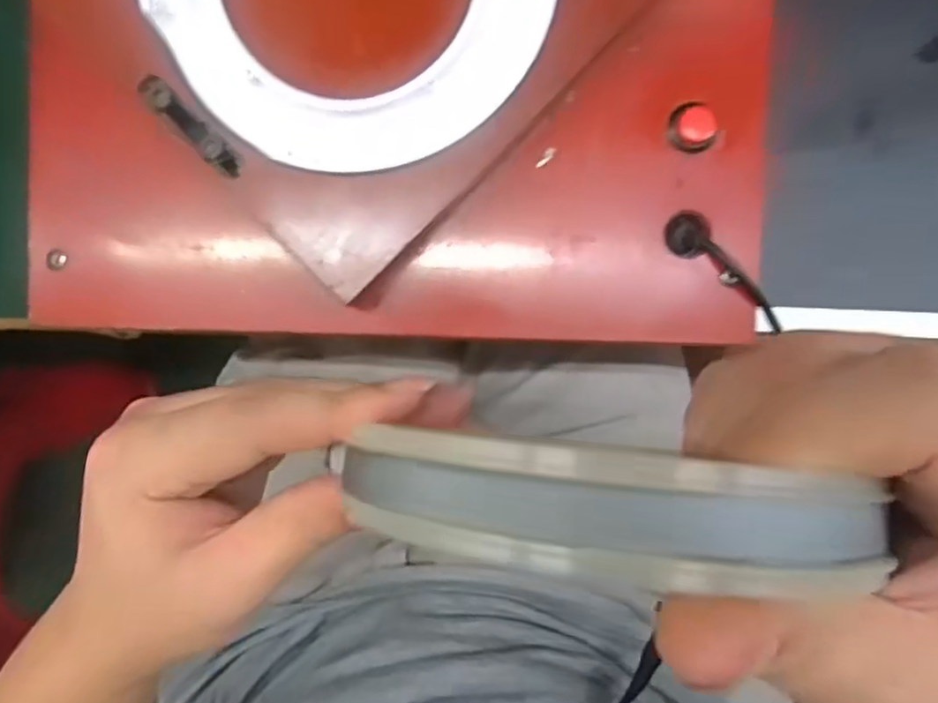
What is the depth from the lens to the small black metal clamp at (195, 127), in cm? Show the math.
Edge pixels: (142, 80), (239, 174)
True span across the view ≈ 4.6 cm
Span in pixels = √((239 - 142)² + (174 - 80)²) = 135 px
Focal length ≈ 660 px
Depth = focal length · true span / span in pixels = 660 · 4.6 / 135 = 22.5 cm
